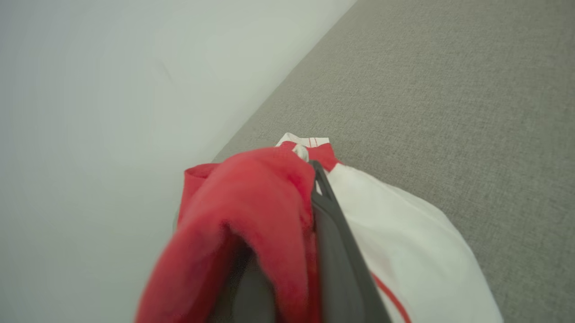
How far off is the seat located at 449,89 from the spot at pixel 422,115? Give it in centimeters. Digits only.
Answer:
3.8
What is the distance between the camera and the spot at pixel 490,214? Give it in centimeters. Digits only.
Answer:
14.3
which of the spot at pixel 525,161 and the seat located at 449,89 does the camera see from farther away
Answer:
seat located at 449,89
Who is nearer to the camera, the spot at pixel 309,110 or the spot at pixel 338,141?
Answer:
spot at pixel 338,141
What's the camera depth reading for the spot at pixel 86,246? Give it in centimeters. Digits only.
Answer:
35.2
